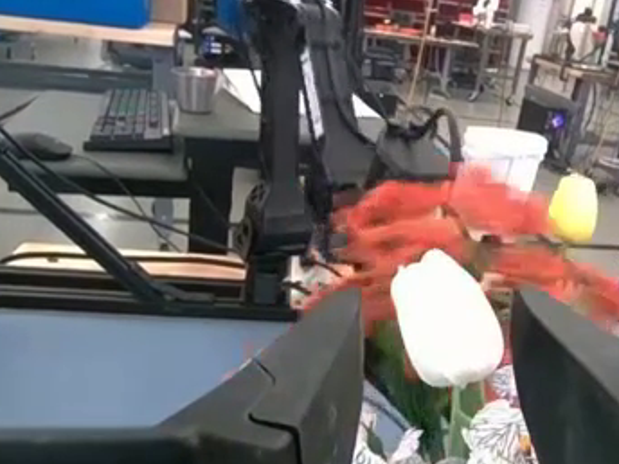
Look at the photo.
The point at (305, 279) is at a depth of 78 cm.
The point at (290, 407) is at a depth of 6 cm.
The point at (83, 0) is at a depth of 214 cm.
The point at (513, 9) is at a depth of 488 cm.
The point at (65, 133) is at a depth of 117 cm.
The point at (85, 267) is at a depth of 83 cm.
